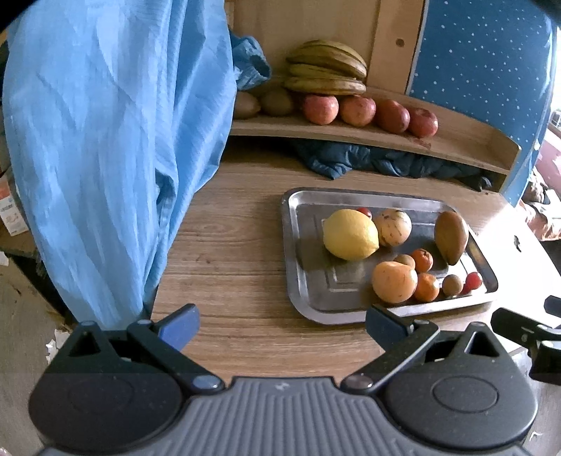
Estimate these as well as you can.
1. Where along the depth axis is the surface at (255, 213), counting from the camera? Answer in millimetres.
347 mm
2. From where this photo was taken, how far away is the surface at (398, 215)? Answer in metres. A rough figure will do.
0.31 m
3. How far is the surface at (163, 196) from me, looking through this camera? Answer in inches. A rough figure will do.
9 in
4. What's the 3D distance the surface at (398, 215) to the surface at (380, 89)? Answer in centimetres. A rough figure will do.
30 cm
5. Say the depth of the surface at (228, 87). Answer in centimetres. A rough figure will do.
32 cm
